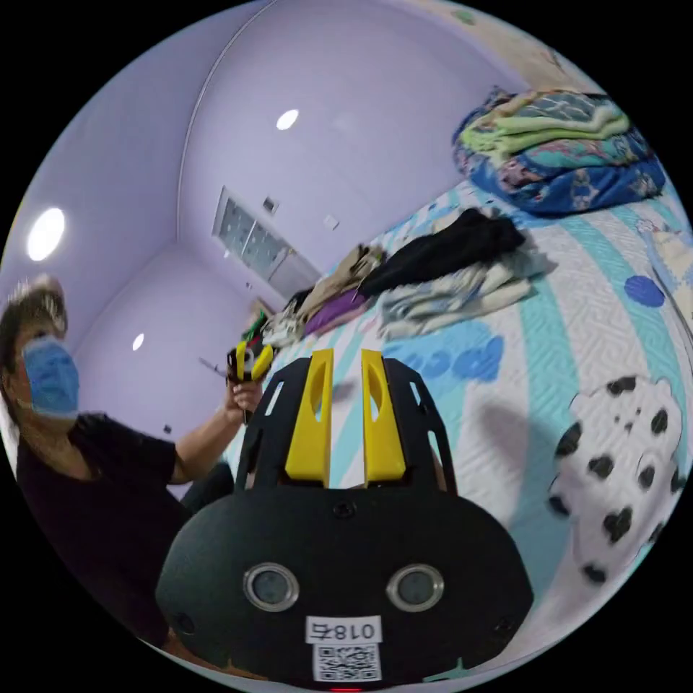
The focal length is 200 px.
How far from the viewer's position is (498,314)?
27.7 centimetres

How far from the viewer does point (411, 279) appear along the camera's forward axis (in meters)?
0.37

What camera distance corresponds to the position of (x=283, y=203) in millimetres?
1512

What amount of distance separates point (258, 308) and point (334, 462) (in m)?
3.19

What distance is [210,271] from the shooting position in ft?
9.56

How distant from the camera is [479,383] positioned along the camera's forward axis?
0.813ft

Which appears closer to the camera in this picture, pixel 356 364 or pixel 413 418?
pixel 413 418

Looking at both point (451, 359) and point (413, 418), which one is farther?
point (451, 359)

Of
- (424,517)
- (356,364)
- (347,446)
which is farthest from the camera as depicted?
(356,364)

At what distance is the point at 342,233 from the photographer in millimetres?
1600

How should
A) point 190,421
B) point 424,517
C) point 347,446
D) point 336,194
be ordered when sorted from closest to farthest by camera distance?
point 424,517 → point 347,446 → point 336,194 → point 190,421

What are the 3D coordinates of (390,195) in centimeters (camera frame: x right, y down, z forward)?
(29.7, -111.3, 117.9)

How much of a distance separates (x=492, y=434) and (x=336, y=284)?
662 millimetres

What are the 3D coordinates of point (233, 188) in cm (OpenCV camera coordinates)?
(-117.0, -167.4, 146.5)

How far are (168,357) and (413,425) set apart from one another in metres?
3.58

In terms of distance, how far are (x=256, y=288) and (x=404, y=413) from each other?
3.25 meters

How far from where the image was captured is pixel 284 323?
106.1cm

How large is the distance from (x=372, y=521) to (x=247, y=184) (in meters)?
2.35

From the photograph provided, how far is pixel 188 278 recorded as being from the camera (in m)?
2.68

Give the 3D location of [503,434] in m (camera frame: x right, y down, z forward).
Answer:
(0.177, 0.092, 0.183)

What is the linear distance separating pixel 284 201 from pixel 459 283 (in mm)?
1898

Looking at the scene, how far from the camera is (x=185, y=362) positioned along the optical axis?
2529mm

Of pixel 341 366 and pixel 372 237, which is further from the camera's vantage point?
pixel 372 237
